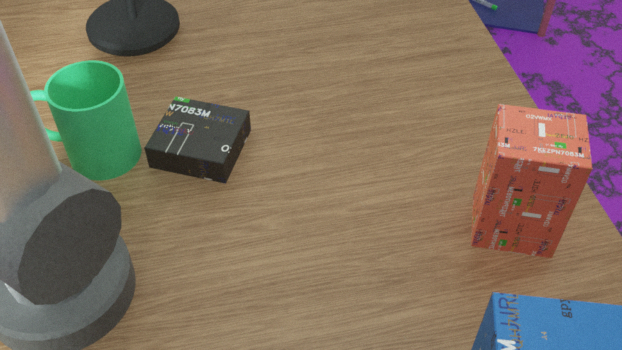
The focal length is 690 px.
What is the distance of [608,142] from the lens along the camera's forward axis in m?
1.60

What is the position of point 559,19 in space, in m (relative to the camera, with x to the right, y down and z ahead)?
(0.692, -0.434, 1.921)

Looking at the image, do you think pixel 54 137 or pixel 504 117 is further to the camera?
pixel 54 137

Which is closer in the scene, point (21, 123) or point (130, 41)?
point (21, 123)

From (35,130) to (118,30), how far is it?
0.40 meters

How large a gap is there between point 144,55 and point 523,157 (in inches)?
18.72

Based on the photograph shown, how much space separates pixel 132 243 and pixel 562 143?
38.5cm

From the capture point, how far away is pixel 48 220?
46.5cm

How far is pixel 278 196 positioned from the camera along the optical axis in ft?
2.21

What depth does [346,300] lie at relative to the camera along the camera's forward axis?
1.954ft

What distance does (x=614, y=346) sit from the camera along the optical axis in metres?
0.38

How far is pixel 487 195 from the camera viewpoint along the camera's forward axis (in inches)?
22.79

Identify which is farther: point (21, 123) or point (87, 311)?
point (87, 311)

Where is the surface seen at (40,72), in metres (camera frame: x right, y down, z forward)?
(-0.313, -0.119, 0.798)

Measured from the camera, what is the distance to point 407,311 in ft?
1.93

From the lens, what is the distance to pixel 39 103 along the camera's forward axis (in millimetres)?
763

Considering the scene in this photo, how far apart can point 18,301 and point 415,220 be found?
13.91 inches
